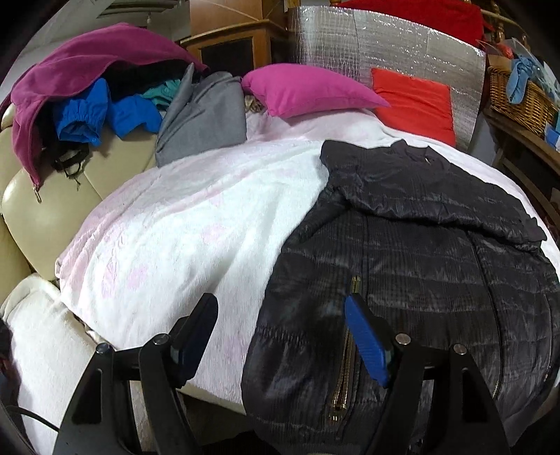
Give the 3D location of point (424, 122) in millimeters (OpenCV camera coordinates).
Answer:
(593, -483, 639)

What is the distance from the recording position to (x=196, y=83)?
0.602 m

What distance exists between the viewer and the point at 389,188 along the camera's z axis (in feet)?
0.836

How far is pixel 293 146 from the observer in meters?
0.471

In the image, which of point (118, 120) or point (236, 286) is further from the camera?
point (118, 120)

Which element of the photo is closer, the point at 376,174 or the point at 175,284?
the point at 175,284

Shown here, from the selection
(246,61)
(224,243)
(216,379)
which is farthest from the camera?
(246,61)

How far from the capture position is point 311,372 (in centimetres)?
14.1

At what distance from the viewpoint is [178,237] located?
27.3 centimetres

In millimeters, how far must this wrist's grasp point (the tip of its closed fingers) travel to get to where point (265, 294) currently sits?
61

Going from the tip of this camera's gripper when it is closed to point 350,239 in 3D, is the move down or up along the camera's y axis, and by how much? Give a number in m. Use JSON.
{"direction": "up", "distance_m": 0.035}

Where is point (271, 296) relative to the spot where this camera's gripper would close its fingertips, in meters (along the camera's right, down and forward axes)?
(-0.008, 0.015, 0.053)

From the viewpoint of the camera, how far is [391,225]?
242 mm

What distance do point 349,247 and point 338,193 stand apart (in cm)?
8.3

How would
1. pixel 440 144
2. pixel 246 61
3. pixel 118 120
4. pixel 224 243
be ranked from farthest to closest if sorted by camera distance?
1. pixel 246 61
2. pixel 440 144
3. pixel 118 120
4. pixel 224 243

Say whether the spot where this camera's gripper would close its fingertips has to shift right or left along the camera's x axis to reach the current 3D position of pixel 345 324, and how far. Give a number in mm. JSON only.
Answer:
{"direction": "right", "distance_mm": 55}

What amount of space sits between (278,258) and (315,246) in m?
0.040

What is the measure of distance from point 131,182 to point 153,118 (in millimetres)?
202

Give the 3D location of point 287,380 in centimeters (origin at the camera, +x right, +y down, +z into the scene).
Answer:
(0.6, 11.0, 14.0)

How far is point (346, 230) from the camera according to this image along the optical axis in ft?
0.773

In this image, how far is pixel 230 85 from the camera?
0.568m

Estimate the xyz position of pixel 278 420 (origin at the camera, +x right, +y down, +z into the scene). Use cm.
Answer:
(-0.1, 14.7, 12.8)

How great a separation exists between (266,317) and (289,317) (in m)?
0.020

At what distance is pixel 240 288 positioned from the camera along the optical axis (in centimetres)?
21.4

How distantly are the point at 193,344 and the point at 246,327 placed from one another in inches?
4.79

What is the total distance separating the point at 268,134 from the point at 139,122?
1.207ft

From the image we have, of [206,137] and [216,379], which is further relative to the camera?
[206,137]
